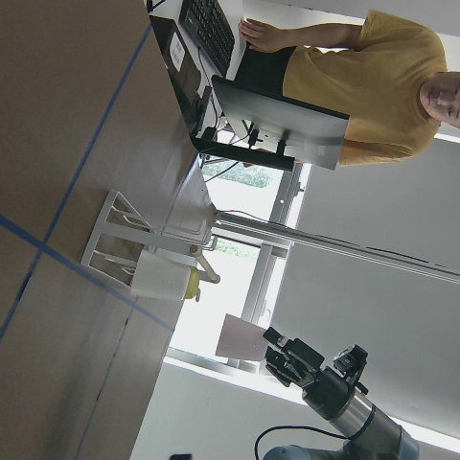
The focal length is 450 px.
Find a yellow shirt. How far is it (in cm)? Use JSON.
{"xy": [372, 83], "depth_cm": 150.1}
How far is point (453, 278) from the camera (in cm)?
133.8
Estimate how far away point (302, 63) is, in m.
1.56
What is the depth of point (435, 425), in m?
2.31
